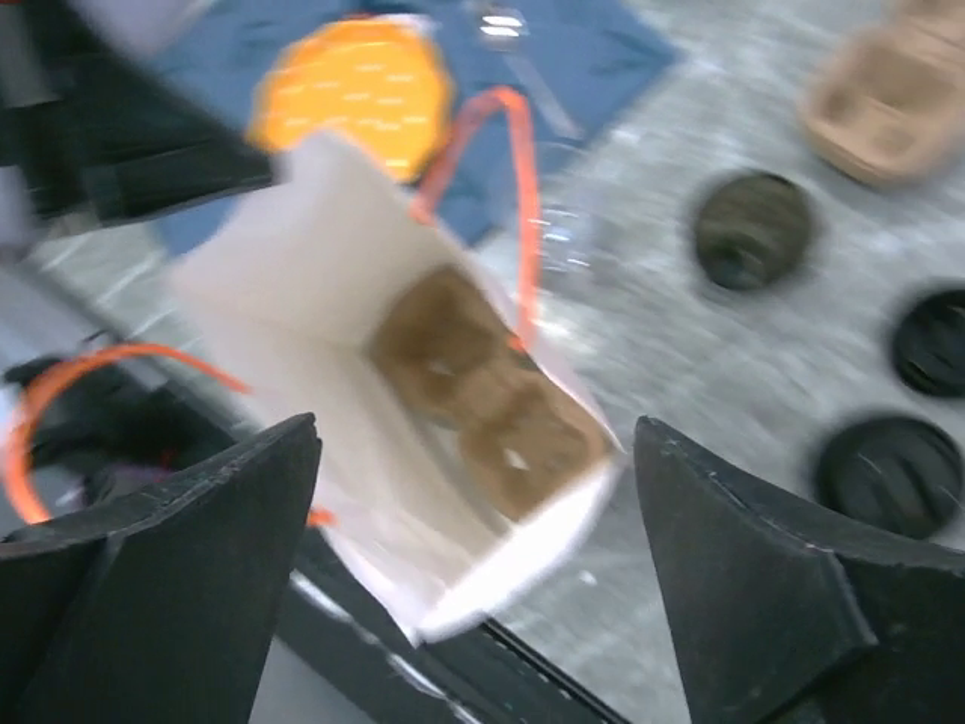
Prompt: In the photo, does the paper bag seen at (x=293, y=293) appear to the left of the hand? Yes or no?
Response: yes

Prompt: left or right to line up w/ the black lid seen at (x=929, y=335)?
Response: right

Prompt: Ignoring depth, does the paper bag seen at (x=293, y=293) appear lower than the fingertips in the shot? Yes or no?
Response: no

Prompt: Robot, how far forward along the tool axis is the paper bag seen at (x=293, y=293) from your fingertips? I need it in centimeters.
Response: approx. 18.7 centimeters

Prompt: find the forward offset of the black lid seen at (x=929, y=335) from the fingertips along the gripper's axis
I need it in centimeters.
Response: approx. 21.7 centimeters

